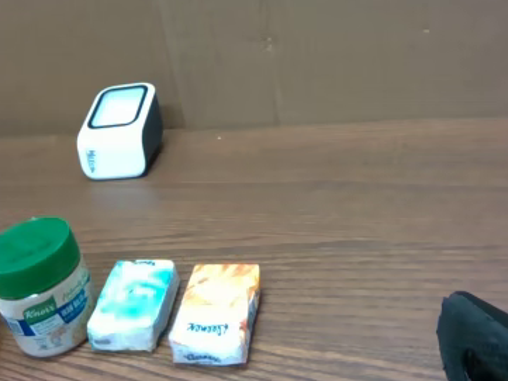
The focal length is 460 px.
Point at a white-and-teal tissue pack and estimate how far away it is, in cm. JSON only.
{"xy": [128, 322], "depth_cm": 32.3}
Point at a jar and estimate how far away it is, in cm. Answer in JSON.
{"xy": [31, 260], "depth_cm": 31.0}
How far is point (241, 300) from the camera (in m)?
0.319
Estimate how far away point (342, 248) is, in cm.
39.2
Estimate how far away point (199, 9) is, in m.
0.621
